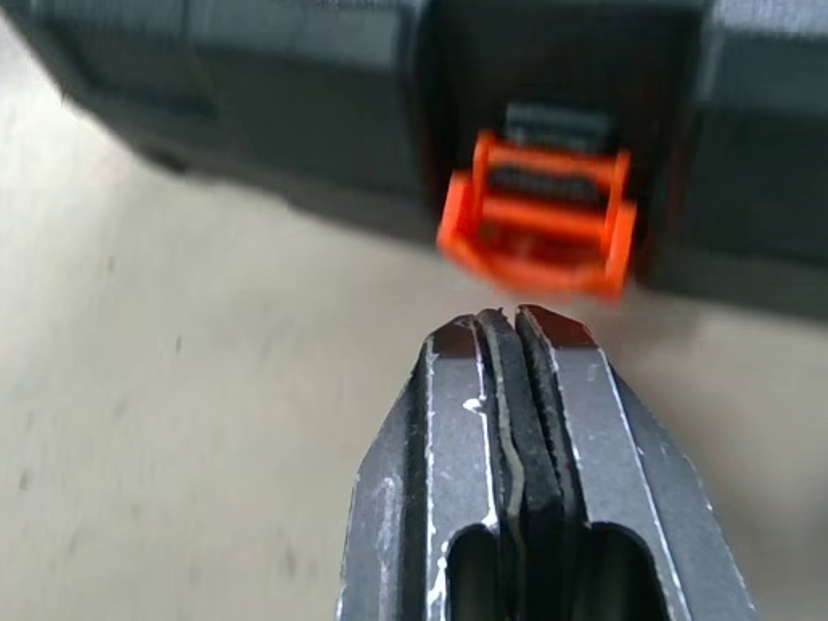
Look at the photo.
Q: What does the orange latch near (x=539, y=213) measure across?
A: The width across the orange latch near (x=539, y=213) works out to 2.7 cm.
